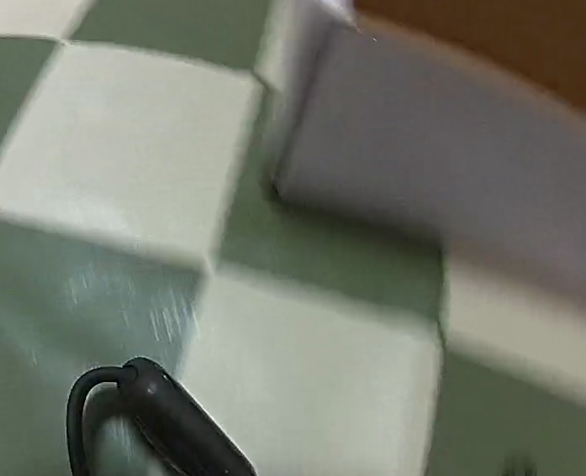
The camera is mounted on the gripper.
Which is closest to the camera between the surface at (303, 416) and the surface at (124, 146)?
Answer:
surface at (303, 416)
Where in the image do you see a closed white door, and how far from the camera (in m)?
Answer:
Not found
